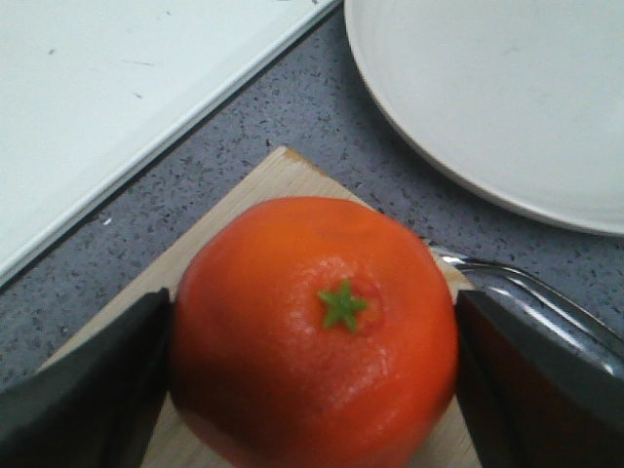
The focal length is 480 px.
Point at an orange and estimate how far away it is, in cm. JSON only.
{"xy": [314, 327], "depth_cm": 8.9}
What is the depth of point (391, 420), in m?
0.088
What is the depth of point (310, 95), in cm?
21.0
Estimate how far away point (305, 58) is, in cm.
22.0
